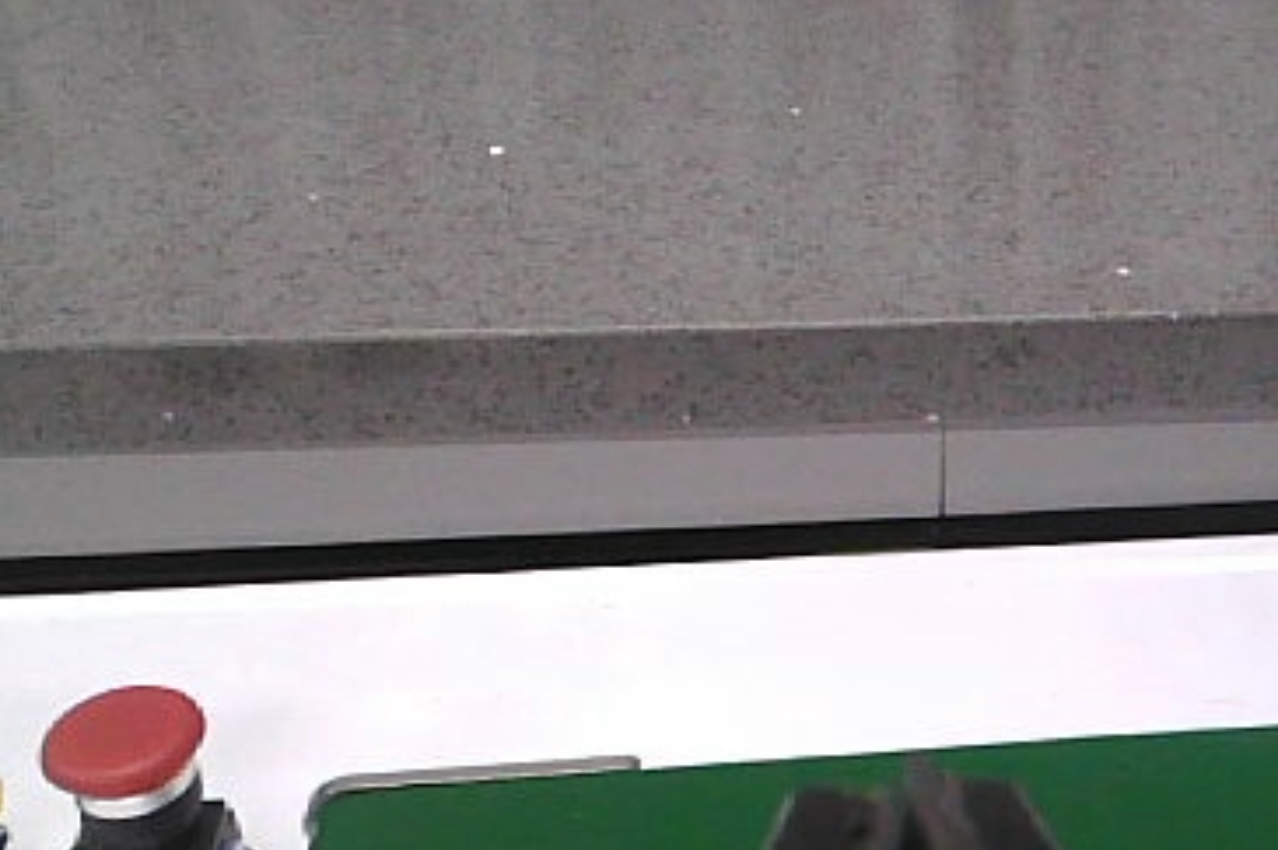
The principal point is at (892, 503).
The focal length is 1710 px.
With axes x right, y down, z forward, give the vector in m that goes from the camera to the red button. [-0.190, 0.059, 0.428]
